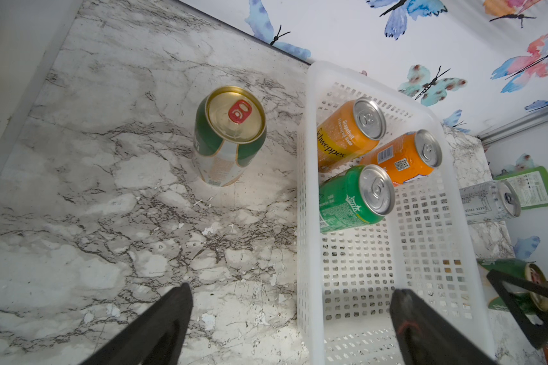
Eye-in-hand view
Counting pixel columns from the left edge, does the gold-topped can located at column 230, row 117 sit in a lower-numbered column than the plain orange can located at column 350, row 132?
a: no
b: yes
b

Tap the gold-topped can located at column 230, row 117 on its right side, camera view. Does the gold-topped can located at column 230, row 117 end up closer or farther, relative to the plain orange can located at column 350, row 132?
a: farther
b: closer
a

